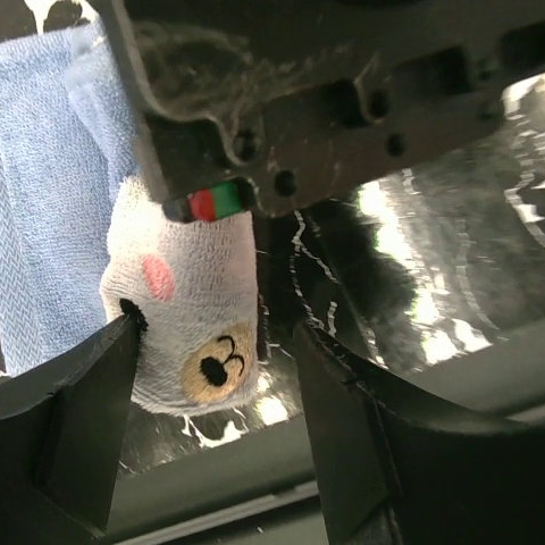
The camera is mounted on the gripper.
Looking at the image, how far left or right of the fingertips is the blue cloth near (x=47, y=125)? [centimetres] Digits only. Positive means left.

6.2

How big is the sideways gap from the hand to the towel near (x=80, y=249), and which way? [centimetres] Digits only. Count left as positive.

5.2

